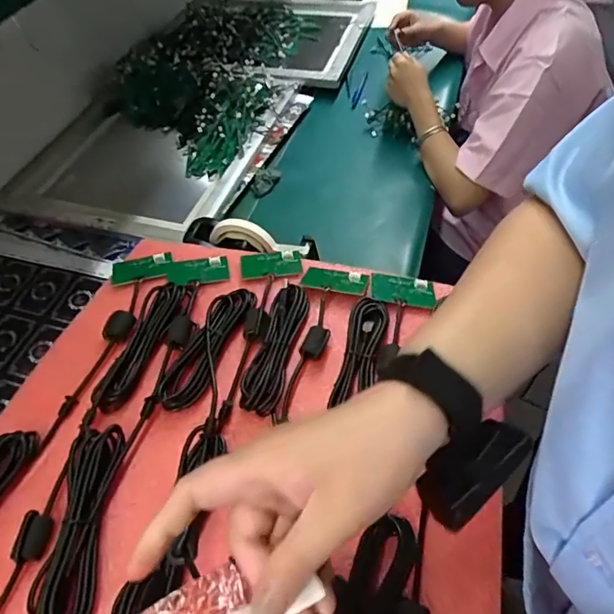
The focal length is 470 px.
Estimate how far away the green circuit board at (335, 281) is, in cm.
51.6
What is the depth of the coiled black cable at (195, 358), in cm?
45.9
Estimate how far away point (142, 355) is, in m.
0.459
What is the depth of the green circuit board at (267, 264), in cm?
55.2
